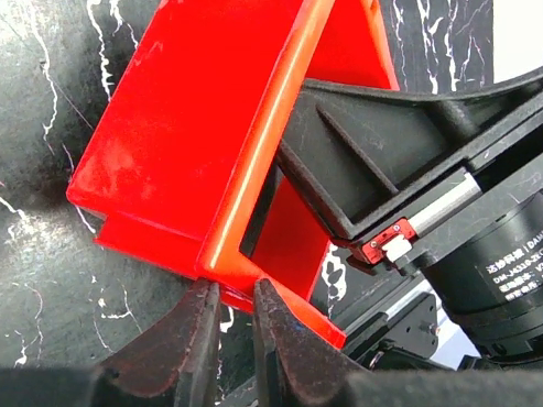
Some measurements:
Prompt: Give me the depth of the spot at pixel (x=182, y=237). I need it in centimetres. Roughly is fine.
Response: 14 centimetres

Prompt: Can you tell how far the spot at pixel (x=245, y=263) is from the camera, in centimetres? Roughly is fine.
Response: 13 centimetres

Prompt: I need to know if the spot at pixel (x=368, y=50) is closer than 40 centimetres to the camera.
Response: yes

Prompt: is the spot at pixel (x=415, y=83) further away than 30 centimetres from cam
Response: yes

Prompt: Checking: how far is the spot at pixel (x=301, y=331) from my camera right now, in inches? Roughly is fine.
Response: 4 inches

